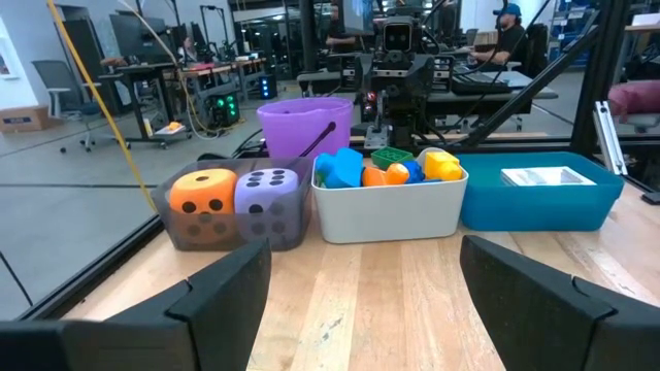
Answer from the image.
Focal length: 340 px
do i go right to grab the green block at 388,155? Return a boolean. true
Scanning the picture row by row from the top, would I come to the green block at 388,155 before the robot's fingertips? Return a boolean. True.
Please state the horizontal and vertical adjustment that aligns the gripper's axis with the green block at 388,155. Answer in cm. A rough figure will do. Right 7 centimetres, then down 7 centimetres.
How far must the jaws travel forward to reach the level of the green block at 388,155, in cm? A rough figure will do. Approximately 40 centimetres.
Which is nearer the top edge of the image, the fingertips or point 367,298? The fingertips.
